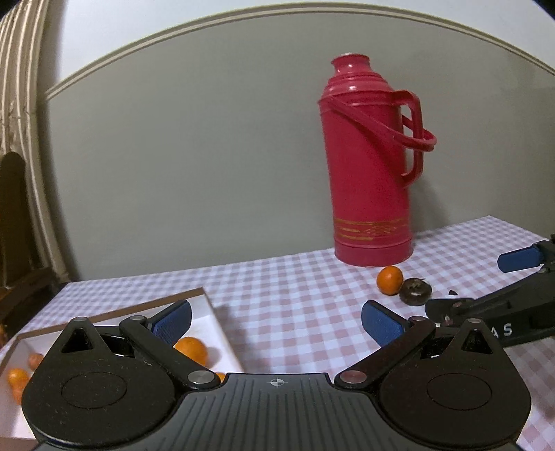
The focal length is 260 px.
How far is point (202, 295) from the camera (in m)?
0.336
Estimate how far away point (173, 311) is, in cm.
11.9
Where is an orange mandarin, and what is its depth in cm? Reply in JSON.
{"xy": [389, 279], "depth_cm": 31.9}
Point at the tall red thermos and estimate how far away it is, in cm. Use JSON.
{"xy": [369, 167], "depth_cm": 37.2}
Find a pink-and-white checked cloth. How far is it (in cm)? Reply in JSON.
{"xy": [295, 298], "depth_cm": 36.8}
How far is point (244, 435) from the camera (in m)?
0.042
